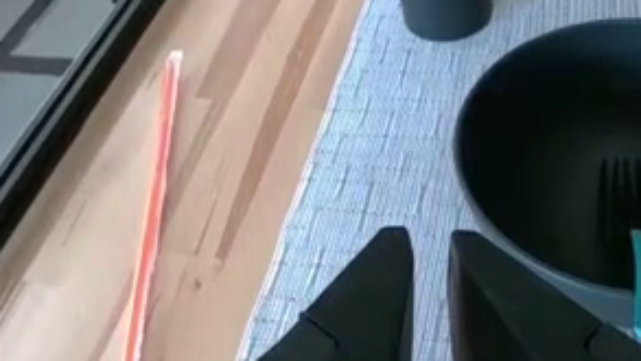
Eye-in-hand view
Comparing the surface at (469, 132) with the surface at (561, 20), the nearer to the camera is the surface at (469, 132).
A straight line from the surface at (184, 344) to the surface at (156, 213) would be 9.5 centimetres long.
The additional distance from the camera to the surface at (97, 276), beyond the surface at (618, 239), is 9.4 centimetres.
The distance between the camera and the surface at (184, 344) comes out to 37.7 centimetres.
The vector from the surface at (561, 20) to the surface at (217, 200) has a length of 25.6 centimetres.
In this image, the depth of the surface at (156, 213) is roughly 43.9 centimetres.
